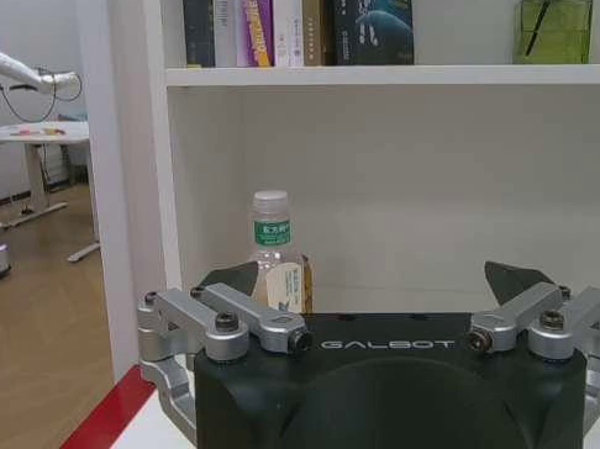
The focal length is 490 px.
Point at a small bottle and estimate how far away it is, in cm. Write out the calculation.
Location: (552, 20)
Endpoints: (516, 19), (590, 19)
Span in pixels = 590 - 516 = 74 px
Real span ≈ 9.4 cm
Distance = focal length * real span / span in pixels = 490 * 9.4 / 74 = 62.2 cm
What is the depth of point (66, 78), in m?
2.76
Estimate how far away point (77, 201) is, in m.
4.35
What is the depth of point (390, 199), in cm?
74.7
